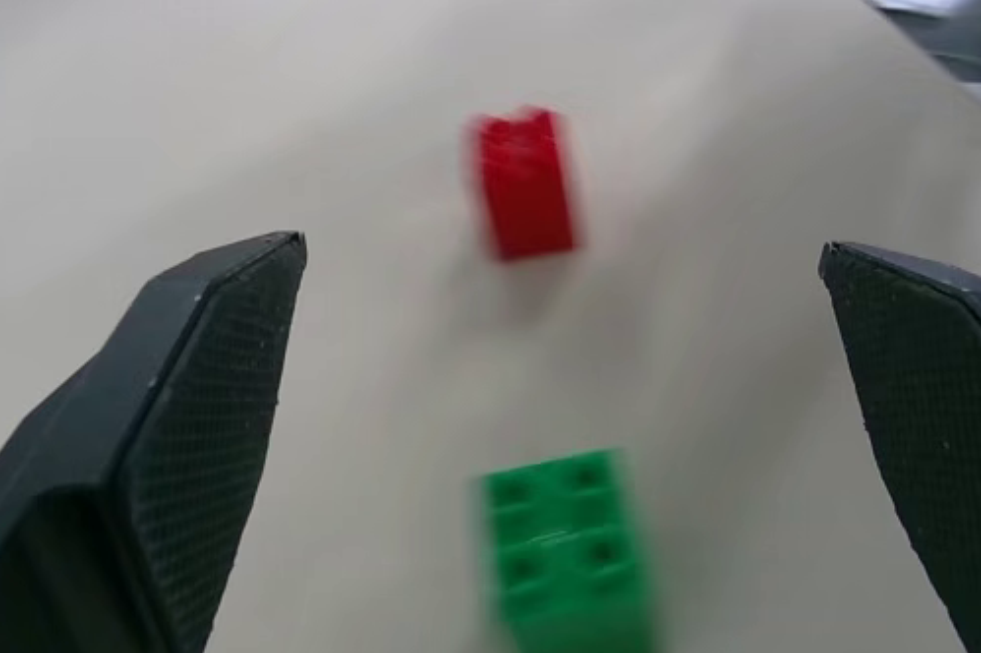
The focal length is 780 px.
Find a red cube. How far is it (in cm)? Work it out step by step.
Pixel: (525, 185)
Edge pixels: (512, 117), (537, 257)
Apparent size = √((537 - 512)² + (257 - 117)²) = 142 px
True size ≈ 5.0 cm
Distance from the camera = focal length × true size / apparent size = 780 × 5.0 / 142 = 27.5 cm
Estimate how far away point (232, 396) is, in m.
0.076
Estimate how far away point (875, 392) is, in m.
0.090
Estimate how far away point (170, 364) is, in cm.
6.5
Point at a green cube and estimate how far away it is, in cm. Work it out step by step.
Pixel: (563, 565)
Edge pixels: (496, 583), (639, 554)
Apparent size = √((639 - 496)² + (583 - 554)²) = 146 px
True size ≈ 2.8 cm
Distance from the camera = focal length × true size / apparent size = 780 × 2.8 / 146 = 15.0 cm
